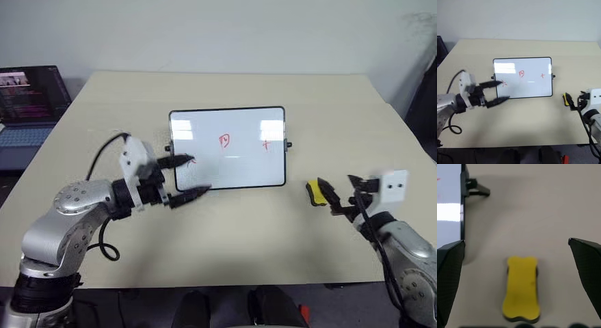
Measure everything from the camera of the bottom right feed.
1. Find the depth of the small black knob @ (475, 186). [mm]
Around 222 millimetres
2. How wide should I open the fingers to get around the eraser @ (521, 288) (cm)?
Around 3.7 centimetres
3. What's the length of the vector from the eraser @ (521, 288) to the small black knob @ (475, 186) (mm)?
Around 149 millimetres
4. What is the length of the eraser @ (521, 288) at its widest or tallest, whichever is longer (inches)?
Around 2.9 inches
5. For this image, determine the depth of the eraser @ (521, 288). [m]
Around 0.193 metres
